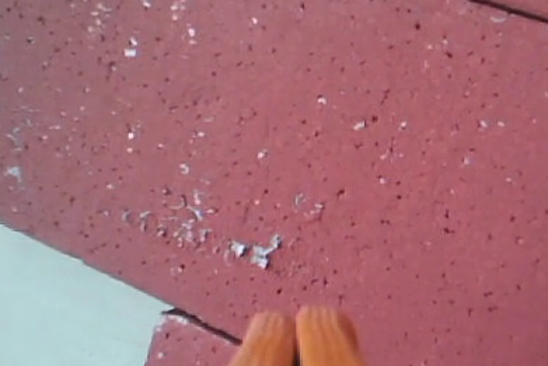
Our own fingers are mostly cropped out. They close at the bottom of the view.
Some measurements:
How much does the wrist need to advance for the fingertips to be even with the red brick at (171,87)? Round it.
I'd say 5 in.
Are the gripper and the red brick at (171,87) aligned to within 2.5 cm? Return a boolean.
false
